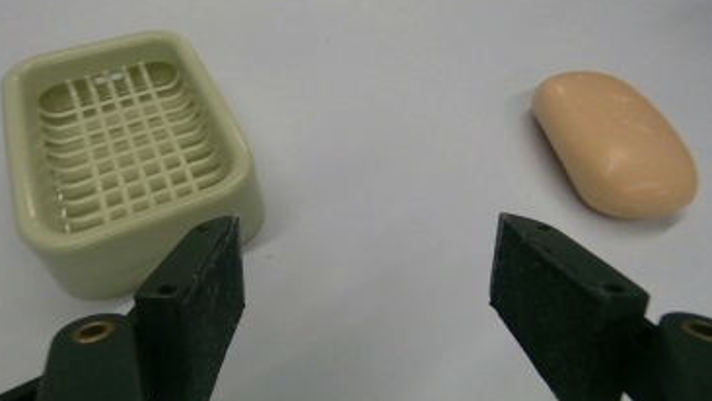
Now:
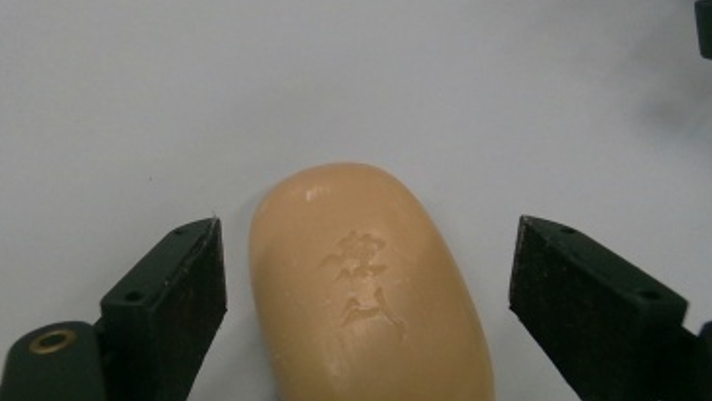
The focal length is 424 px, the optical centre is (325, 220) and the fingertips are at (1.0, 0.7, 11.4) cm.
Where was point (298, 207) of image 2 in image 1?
[556, 97]
